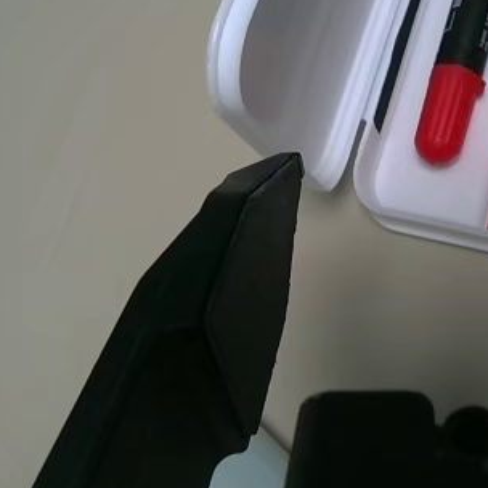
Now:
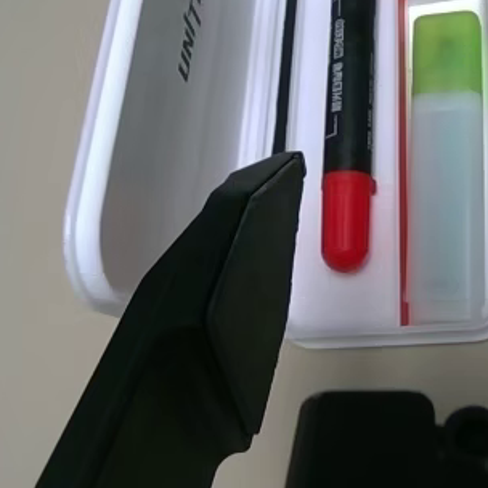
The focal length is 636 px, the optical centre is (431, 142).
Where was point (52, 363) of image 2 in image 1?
[149, 178]
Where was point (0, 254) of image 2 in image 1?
[123, 68]
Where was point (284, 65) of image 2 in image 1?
out of view
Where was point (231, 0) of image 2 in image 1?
out of view
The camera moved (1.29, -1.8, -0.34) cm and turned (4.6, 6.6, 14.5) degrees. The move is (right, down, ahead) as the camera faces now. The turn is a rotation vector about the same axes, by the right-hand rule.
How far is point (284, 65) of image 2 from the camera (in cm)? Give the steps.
In image 1: out of view, so can't triangulate
Estimated depth: about 25.2 cm
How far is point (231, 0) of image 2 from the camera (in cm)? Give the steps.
In image 1: out of view, so can't triangulate
Estimated depth: about 22.4 cm
